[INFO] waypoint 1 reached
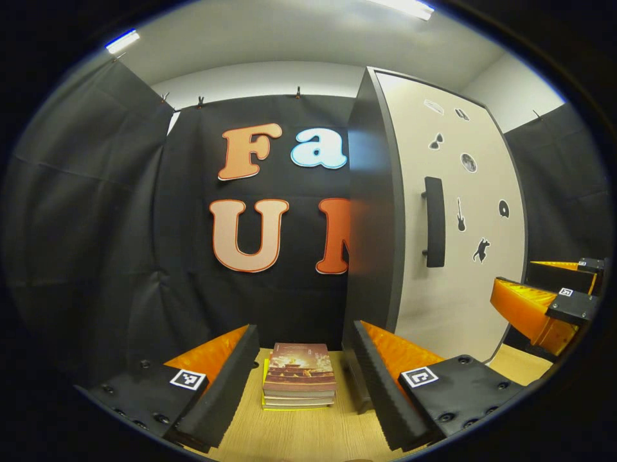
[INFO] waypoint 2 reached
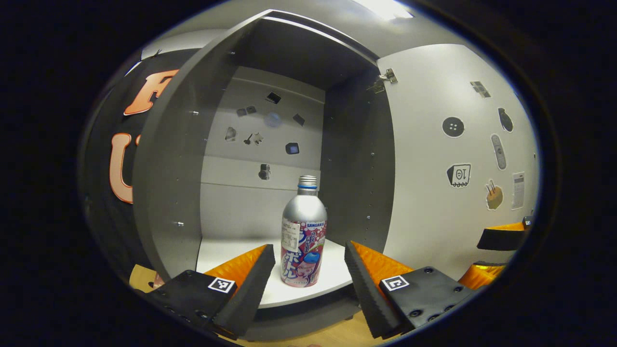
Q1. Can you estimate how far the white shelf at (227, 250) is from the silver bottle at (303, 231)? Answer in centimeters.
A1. 23.5 centimeters

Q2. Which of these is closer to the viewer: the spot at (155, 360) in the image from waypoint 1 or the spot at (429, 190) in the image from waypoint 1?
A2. The spot at (429, 190) in the image from waypoint 1

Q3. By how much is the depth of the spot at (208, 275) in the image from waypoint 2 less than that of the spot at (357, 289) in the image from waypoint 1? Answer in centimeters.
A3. 45.8 centimeters

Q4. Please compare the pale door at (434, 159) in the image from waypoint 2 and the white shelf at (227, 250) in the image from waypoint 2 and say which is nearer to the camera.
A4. The pale door

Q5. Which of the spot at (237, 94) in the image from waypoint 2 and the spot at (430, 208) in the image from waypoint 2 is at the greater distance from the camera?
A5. The spot at (237, 94) in the image from waypoint 2

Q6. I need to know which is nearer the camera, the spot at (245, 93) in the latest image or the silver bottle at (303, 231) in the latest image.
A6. The silver bottle at (303, 231) in the latest image

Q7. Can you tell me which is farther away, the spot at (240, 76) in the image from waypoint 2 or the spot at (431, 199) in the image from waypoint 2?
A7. The spot at (240, 76) in the image from waypoint 2

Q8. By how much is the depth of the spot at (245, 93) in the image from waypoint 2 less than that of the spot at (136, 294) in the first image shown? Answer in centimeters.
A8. 16.8 centimeters

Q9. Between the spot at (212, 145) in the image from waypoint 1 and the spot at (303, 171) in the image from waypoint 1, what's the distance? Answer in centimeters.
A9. 47.1 centimeters

